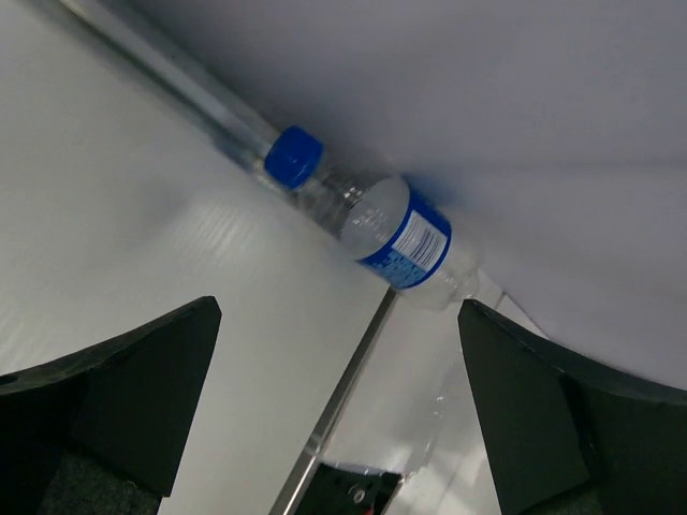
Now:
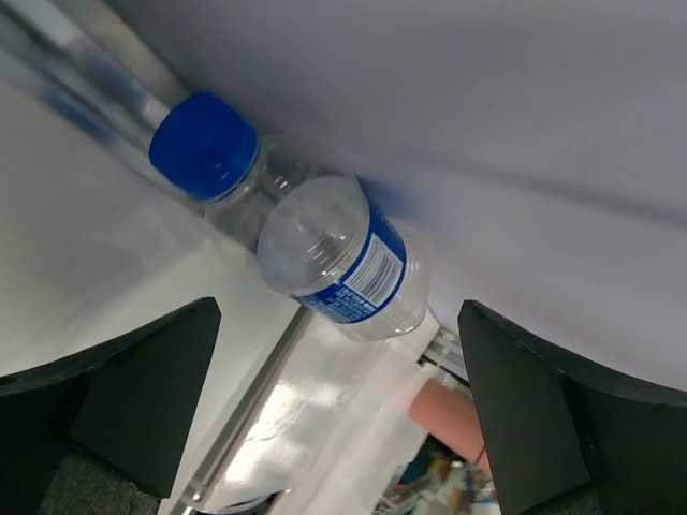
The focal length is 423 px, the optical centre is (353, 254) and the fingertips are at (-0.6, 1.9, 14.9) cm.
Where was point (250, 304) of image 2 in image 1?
[342, 277]
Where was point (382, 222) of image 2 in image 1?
[428, 207]
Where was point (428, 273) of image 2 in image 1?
[481, 251]
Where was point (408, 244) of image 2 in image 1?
[455, 225]
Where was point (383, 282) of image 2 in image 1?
[428, 250]
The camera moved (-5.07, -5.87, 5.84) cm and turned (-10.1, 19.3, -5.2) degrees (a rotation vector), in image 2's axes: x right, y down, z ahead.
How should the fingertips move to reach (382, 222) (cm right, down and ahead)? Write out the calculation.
In image 1: (428, 207)
Lens distortion: small
With the camera's turn undone = (428, 207) rotated by (10.1, -19.3, 5.2) degrees = (292, 130)
Parallax in y = 130 − 222 = -92 px
Pixels from centre = 130 − 254 = -124 px
Depth = (focal length × move down − pixels from centre × move ahead) ÷ parallax = (423 × (-5.87) − (-124) × 5.84) ÷ (-92) = (-2483.01 − (-724.16)) ÷ (-92) = -1758.85 ÷ (-92) = 19.1 cm
Right of the camera = (x − centre x) × depth ÷ focal length = (382 − 353) × 19.1 ÷ 423 = 1.3 cm
Down from the camera = (y − centre y) × depth ÷ focal length = (222 − 254) × 19.1 ÷ 423 = -1.4 cm
From the fingertips = (right, down, depth) − fingertips = (1.3, -1.4, 19.1) − (-0.6, 1.9, 14.9) = (1.9, -3.3, 4.2) cm
Would the fingertips close on that exact spot? no
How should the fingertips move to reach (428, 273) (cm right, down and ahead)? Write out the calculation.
In image 1: (481, 251)
Lens distortion: small
With the camera's turn undone = (481, 251) rotated by (10.1, -19.3, 5.2) degrees = (339, 182)
Parallax in y = 182 − 273 = -91 px
Pixels from centre = 182 − 254 = -72 px
Depth = (focal length × move down − pixels from centre × move ahead) ÷ parallax = (423 × (-5.87) − (-72) × 5.84) ÷ (-91) = (-2483.01 − (-420.48)) ÷ (-91) = -2062.53 ÷ (-91) = 22.7 cm
Right of the camera = (x − centre x) × depth ÷ focal length = (428 − 353) × 22.7 ÷ 423 = 4.0 cm
Down from the camera = (y − centre y) × depth ÷ focal length = (273 − 254) × 22.7 ÷ 423 = 1.0 cm
From the fingertips = (right, down, depth) − fingertips = (4.0, 1.0, 22.7) − (-0.6, 1.9, 14.9) = (4.6, -0.9, 7.8) cm
Would the fingertips close on that exact spot? no
